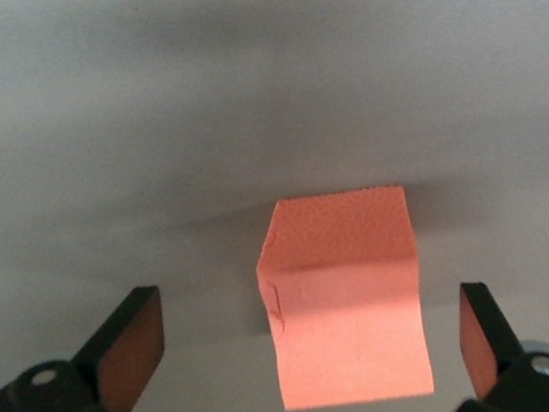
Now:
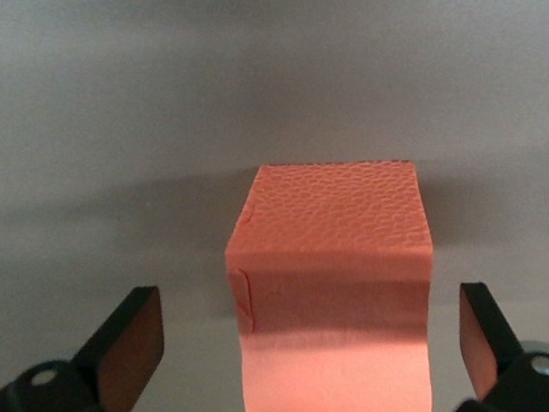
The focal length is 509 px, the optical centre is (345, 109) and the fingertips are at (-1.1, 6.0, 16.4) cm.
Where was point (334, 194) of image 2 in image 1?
[338, 217]
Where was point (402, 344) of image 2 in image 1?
[404, 331]
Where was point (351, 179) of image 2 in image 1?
[352, 204]
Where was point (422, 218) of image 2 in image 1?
[409, 229]
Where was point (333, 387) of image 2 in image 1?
[351, 374]
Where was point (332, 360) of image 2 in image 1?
[348, 351]
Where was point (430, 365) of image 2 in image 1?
[428, 349]
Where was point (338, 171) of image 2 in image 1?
[341, 198]
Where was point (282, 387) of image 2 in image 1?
[310, 377]
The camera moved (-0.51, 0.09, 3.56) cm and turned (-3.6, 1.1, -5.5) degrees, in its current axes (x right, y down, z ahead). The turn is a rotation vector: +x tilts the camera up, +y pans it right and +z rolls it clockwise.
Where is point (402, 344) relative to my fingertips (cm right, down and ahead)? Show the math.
Match in image 1: (404, 331)
Lens distortion: small
With the camera's turn undone = (404, 331) rotated by (3.6, -1.1, 5.5) degrees = (373, 298)
Shift in y = 298 - 344 = -46 px
Pixels from centre = 298 - 109 = 189 px
Depth = (focal length · move down - pixels from centre · move ahead) / shift = (509 · 0.09 - 189 · 3.56) / (-46) = (45.81 - 672.84) / (-46) = -627.03 / (-46) = 13.6 cm
Right of the camera = (x - centre x) · depth / focal length = (402 - 345) · 13.6 / 509 = 1.5 cm
Down from the camera = (y - centre y) · depth / focal length = (344 - 109) · 13.6 / 509 = 6.3 cm
Offset = (right, down, depth) - fingertips = (1.5, 6.3, 13.6) - (-1.1, 6.0, 16.4) = (2.6, 0.3, -2.8) cm
Between the fingers? maybe
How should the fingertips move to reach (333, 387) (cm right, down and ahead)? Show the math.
Match in image 1: (351, 374)
Lens distortion: small
With the camera's turn undone = (351, 374) rotated by (3.6, -1.1, 5.5) degrees = (318, 334)
Shift in y = 334 - 387 = -53 px
Pixels from centre = 334 - 109 = 225 px
Depth = (focal length · move down - pixels from centre · move ahead) / shift = (509 · 0.09 - 225 · 3.56) / (-53) = (45.81 - 801) / (-53) = -755.19 / (-53) = 14.2 cm
Right of the camera = (x - centre x) · depth / focal length = (333 - 345) · 14.2 / 509 = -0.3 cm
Down from the camera = (y - centre y) · depth / focal length = (387 - 109) · 14.2 / 509 = 7.8 cm
Offset = (right, down, depth) - fingertips = (-0.3, 7.8, 14.2) - (-1.1, 6.0, 16.4) = (0.8, 1.8, -2.2) cm
Between the fingers? maybe
